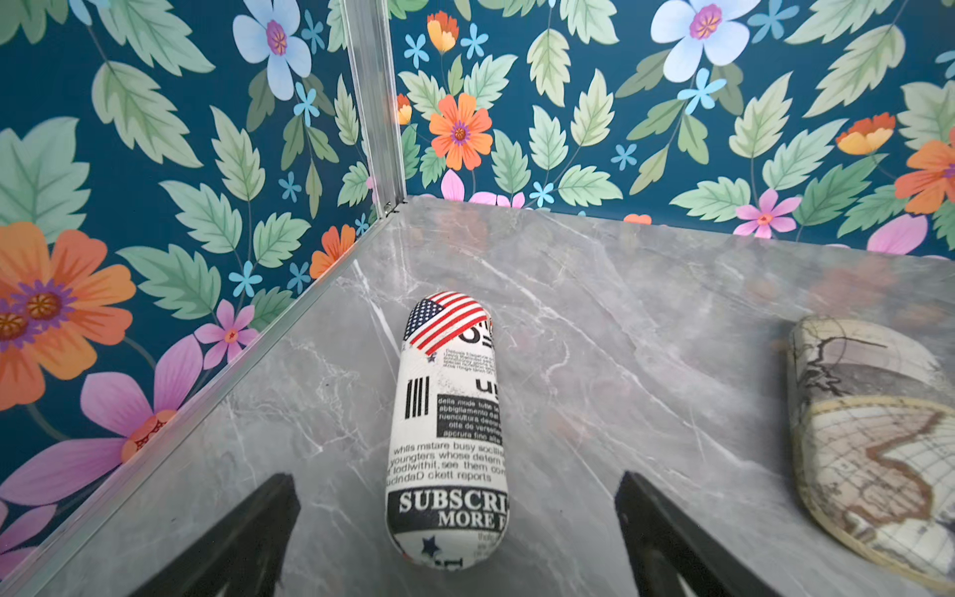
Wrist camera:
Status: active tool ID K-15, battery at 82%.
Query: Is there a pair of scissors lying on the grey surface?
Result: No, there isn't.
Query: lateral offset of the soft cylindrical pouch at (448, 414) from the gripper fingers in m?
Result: 0.007 to the left
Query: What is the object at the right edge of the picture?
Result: A beige and brown map-print fabric item
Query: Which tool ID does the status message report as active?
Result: The active tool ID is K-15.
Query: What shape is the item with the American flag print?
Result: It is long and narrow with rounded ends.
